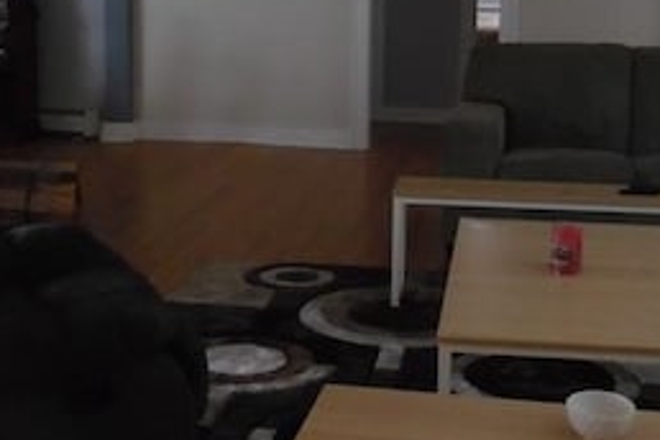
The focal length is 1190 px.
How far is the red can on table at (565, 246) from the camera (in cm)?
330.5
